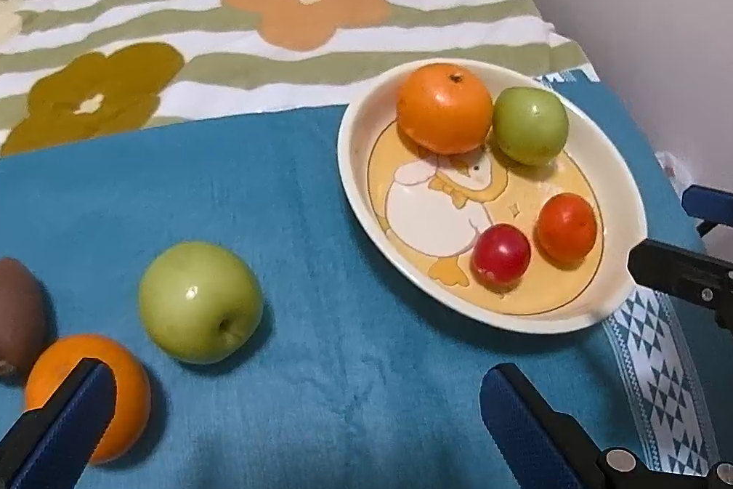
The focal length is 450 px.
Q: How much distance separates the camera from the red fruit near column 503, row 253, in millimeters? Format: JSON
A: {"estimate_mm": 209}
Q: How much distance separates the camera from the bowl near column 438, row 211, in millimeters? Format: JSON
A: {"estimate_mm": 252}
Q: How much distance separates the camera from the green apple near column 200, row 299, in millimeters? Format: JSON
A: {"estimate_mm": 177}
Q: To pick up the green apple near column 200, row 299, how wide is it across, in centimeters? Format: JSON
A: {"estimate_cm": 5.2}
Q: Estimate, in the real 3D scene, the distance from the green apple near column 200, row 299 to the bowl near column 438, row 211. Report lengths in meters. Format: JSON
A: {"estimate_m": 0.148}
